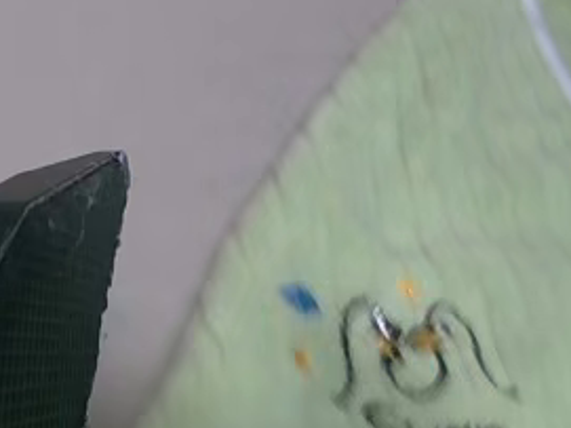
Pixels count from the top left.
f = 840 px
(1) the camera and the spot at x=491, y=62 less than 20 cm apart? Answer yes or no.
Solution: no
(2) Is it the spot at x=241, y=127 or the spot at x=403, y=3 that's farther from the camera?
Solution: Comparing the spot at x=241, y=127 with the spot at x=403, y=3, the object at greater depth is the spot at x=403, y=3.
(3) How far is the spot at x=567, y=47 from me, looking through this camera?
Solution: In camera coordinates, the spot at x=567, y=47 has a depth of 36.0 cm.
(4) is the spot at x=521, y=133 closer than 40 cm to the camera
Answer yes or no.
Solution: yes
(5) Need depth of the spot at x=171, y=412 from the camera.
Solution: The spot at x=171, y=412 is at a depth of 18.7 cm.
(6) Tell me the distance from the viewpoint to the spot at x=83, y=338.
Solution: The depth of the spot at x=83, y=338 is 9.1 cm.
